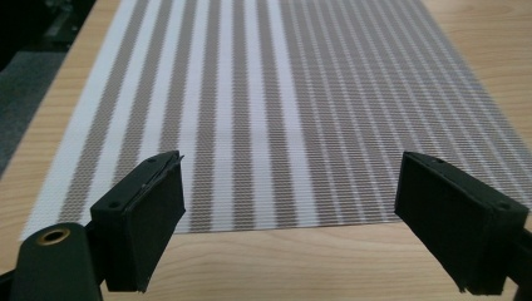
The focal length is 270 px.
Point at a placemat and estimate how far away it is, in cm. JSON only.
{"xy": [290, 89], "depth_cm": 19.9}
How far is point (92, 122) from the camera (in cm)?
17.5
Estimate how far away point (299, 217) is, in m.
0.146
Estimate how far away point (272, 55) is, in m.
0.220
